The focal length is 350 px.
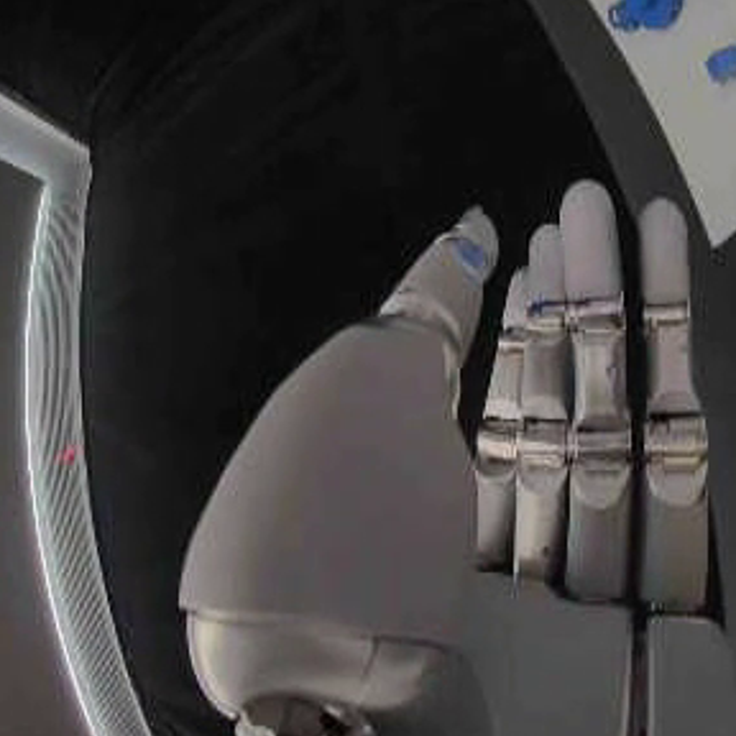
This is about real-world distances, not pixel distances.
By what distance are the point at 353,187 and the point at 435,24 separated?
380 mm

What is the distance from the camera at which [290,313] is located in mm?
719

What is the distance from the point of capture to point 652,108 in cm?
18.2

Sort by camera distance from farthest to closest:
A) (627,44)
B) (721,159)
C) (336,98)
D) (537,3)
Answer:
(336,98)
(537,3)
(627,44)
(721,159)

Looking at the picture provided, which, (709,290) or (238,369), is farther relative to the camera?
(238,369)

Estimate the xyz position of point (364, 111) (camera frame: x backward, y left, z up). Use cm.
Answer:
(-70.2, 2.6, 45.7)

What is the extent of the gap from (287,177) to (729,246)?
81.4 centimetres

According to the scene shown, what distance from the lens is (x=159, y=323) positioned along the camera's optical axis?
2.963 feet

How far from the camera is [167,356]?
0.88m

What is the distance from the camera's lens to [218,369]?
794 mm

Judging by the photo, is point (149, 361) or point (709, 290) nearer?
point (709, 290)

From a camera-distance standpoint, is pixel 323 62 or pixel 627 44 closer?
pixel 627 44

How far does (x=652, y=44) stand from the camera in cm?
14.8

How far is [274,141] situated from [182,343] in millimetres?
465

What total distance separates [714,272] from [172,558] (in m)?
1.13

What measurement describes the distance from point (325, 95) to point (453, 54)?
31.4 cm

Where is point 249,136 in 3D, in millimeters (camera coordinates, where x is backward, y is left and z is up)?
(-842, 337, 486)

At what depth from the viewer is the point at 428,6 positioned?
66.4 centimetres

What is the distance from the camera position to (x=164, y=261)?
924 millimetres

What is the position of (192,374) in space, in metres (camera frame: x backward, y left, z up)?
(-0.828, 0.441, -0.012)

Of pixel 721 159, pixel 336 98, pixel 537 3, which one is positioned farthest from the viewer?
pixel 336 98

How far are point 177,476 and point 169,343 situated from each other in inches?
10.84

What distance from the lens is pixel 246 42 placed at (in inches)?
35.97
